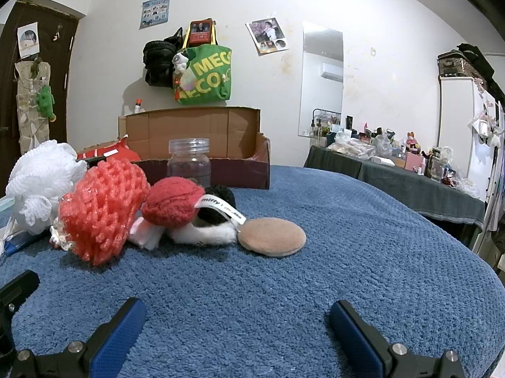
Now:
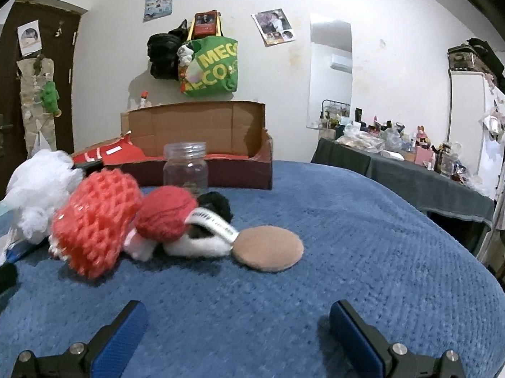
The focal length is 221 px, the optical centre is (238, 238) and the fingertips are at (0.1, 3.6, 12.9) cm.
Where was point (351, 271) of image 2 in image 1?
[352, 257]
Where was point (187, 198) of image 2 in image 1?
[195, 187]
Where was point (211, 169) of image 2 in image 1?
[212, 167]
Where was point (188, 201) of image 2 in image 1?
[197, 189]
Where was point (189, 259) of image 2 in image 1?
[196, 247]
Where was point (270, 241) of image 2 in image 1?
[274, 229]
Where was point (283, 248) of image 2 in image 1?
[287, 236]
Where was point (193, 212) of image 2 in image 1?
[202, 198]
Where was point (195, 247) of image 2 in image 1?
[202, 234]
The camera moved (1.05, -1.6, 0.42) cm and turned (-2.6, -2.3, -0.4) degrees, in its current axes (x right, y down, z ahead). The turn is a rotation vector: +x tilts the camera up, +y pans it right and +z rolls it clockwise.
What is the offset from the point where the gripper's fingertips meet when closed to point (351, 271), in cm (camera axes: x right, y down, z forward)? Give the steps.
Match in image 1: (352, 257)
Lens distortion: large, but it has little effect on this depth
Without the rotation = (352, 257) rotated by (2.6, 2.3, 0.4) degrees = (363, 248)
Disparity in y = 248 - 271 = -23 px
Pixels from centre = 248 - 238 = 10 px
Depth = (focal length * move down - pixels from centre * move ahead) / disparity = (221 * (-1.6) - 10 * 0.42) / (-23) = (-353.6 - 4.2) / (-23) = -357.8 / (-23) = 15.6 cm
Right of the camera: about 8.9 cm
Down from the camera: about 2.6 cm
From the fingertips = (right, down, depth) - fingertips = (8.9, 2.6, 15.6) - (0.1, 3.6, 12.9) = (8.8, -1.0, 2.7) cm
Is that point where the fingertips would close? no
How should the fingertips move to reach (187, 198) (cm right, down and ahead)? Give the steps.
Match in image 1: (195, 187)
Lens distortion: small
Without the rotation = (195, 187) rotated by (2.6, 2.3, 0.4) degrees = (204, 176)
Disparity in y = 176 - 198 = -22 px
Pixels from centre = 176 - 238 = -62 px
Depth = (focal length * move down - pixels from centre * move ahead) / disparity = (221 * (-1.6) - (-62) * 0.42) / (-22) = (-353.6 - (-26.04)) / (-22) = -327.56 / (-22) = 14.9 cm
Right of the camera = (x - centre x) * depth / focal length = (187 - 238) * 14.9 / 221 = -3.4 cm
Down from the camera = (y - centre y) * depth / focal length = (198 - 238) * 14.9 / 221 = -2.7 cm
From the fingertips = (right, down, depth) - fingertips = (-3.4, -2.7, 14.9) - (0.1, 3.6, 12.9) = (-3.5, -6.3, 2.0) cm
Is that point where the fingertips would close? no
